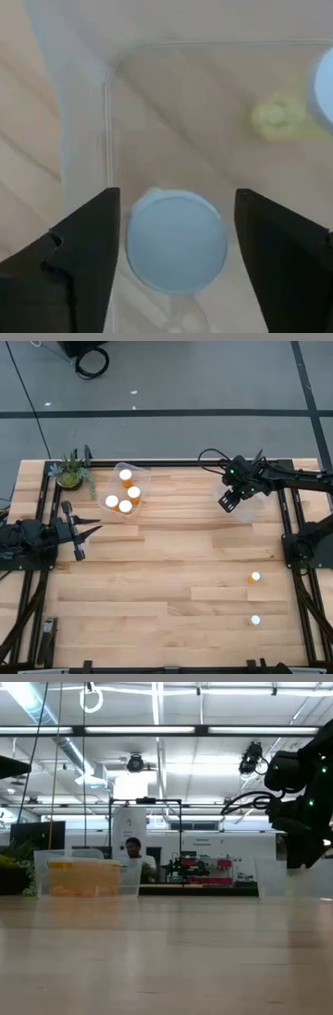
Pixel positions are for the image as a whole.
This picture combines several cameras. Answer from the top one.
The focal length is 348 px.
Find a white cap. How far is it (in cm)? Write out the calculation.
Position in the image: (176, 242)
Endpoints: (176, 190), (176, 293)
Apparent size = 293 - 190 = 103 px
Actual size ~ 2.6 cm
Distance from the camera = focal length * actual size / apparent size = 348 * 2.6 / 103 = 8.8 cm
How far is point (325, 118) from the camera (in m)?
0.092
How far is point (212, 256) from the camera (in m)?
0.089
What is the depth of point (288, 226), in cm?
7.8
